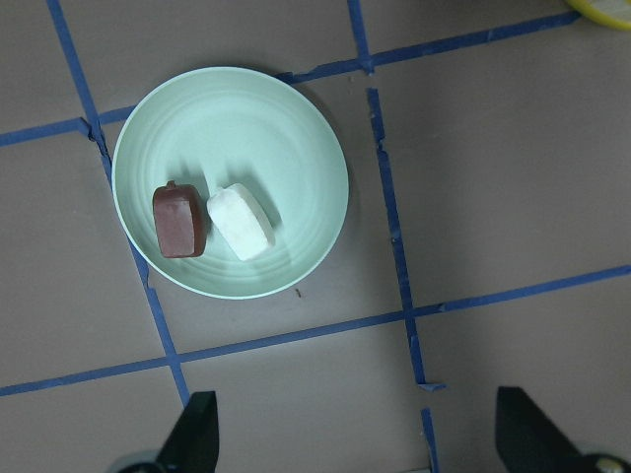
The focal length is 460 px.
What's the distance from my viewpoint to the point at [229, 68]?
Approximately 358 mm.

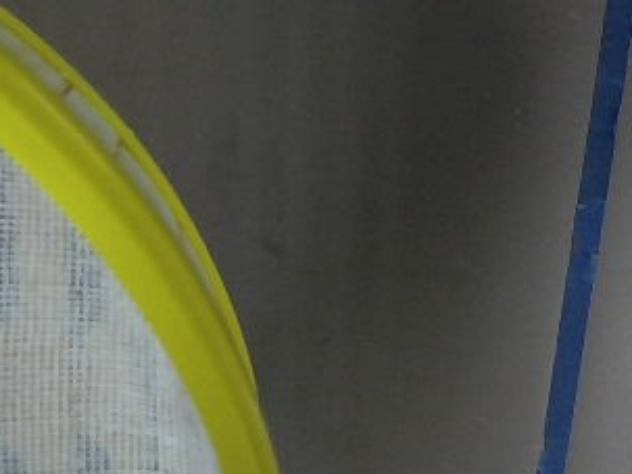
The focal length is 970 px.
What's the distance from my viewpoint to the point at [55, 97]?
Approximately 109 mm.

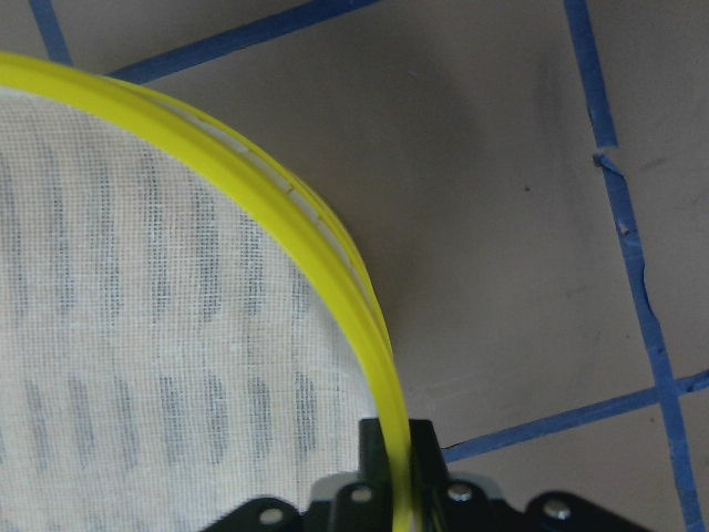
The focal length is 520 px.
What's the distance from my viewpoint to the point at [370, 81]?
Approximately 247 mm.

